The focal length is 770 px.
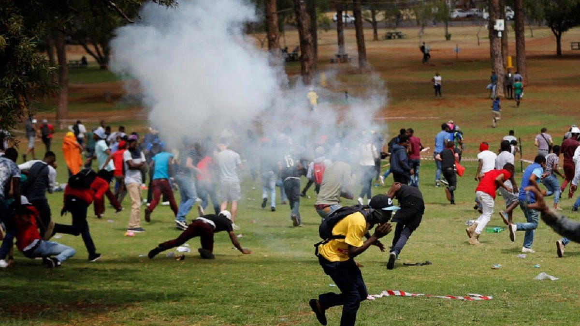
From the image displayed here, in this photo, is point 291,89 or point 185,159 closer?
point 185,159

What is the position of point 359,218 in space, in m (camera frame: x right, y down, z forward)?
(0.80, 0.64, 8.87)

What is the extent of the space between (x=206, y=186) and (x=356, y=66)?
147 ft

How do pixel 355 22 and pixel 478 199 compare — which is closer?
pixel 478 199

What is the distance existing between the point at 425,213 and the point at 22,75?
40.9 feet

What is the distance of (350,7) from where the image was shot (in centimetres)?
7569

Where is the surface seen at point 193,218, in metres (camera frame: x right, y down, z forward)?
(-2.61, 1.50, 20.75)

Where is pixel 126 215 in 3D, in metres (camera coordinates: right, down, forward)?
(-4.60, 1.48, 21.53)

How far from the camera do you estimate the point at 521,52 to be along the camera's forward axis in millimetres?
46875

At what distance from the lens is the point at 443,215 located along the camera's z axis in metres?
19.9

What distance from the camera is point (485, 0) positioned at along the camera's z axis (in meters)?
61.8

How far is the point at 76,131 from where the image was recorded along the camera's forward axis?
1186 inches

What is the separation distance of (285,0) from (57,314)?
53657mm

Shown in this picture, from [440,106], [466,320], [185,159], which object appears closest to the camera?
[466,320]

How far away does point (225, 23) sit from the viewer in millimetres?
18891

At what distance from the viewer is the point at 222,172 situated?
17.7 meters

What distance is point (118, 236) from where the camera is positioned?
18.0 m

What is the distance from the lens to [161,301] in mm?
11180

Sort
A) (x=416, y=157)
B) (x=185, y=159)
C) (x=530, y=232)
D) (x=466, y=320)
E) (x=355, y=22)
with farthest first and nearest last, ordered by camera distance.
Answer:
(x=355, y=22) > (x=416, y=157) > (x=185, y=159) > (x=530, y=232) > (x=466, y=320)

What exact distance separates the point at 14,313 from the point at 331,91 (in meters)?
31.3

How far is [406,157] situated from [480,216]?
509 centimetres

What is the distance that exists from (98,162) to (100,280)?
38.4ft

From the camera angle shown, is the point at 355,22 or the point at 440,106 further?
the point at 355,22
